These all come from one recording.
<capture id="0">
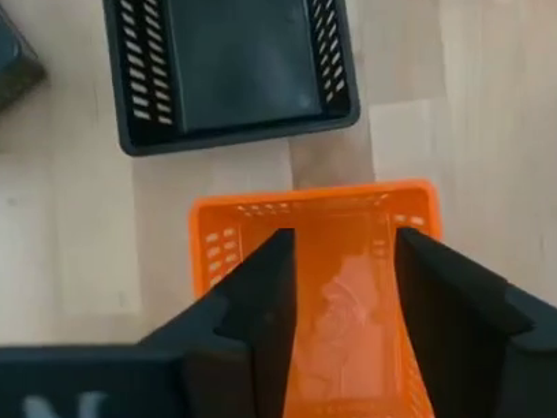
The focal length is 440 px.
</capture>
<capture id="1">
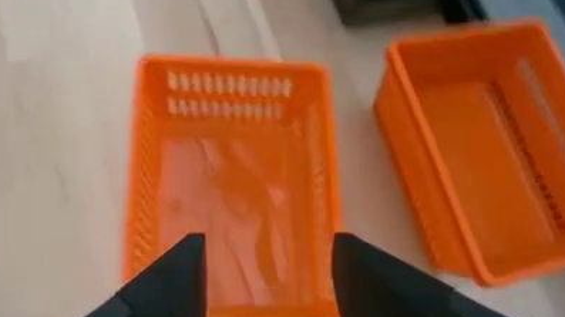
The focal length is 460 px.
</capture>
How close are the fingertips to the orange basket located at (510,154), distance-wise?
The orange basket located at (510,154) is 31 cm away.

